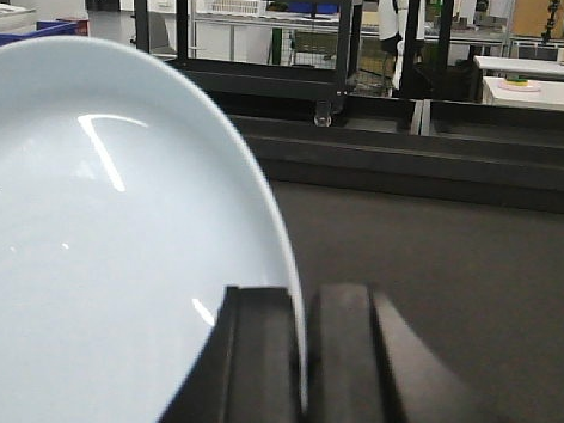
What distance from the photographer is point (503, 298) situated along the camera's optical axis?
0.738 metres

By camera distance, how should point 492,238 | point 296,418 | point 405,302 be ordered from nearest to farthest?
1. point 296,418
2. point 405,302
3. point 492,238

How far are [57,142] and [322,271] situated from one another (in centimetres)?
62.1

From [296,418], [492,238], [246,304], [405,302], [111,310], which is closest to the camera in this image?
[296,418]

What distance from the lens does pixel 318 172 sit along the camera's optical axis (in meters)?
1.045

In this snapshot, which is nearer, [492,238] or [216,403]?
[216,403]

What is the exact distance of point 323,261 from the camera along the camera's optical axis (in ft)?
2.669

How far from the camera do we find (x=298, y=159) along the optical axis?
1039 millimetres

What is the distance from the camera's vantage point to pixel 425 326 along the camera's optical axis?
67.9 centimetres

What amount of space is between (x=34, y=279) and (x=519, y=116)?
177.4cm

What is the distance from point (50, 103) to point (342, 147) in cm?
85.3

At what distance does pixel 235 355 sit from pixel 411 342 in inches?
1.08

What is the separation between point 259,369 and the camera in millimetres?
88

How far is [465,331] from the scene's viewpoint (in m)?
0.671

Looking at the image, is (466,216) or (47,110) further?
(466,216)

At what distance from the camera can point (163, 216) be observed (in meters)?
0.175

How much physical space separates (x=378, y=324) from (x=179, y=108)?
9.4 cm

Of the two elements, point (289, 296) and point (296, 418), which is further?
point (289, 296)

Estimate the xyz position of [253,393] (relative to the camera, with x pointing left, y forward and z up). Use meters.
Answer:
(0.004, 0.084, -0.025)

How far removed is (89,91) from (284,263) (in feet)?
0.285

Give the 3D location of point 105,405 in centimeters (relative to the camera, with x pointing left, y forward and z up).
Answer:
(4.8, 16.9, -5.3)

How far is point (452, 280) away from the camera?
776mm

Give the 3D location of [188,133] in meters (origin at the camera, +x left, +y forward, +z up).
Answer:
(0.027, 0.169, 0.022)
